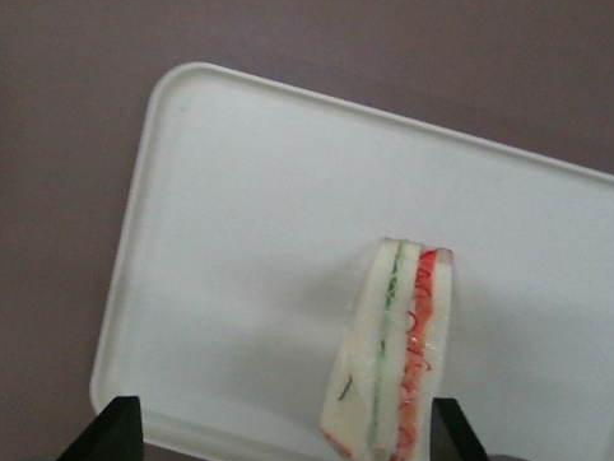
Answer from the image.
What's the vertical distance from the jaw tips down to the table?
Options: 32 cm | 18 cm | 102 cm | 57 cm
18 cm
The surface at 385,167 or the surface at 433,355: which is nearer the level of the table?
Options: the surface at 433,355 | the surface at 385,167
the surface at 385,167
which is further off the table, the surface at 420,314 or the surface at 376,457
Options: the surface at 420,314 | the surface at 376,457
the surface at 376,457
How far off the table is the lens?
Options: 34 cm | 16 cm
34 cm
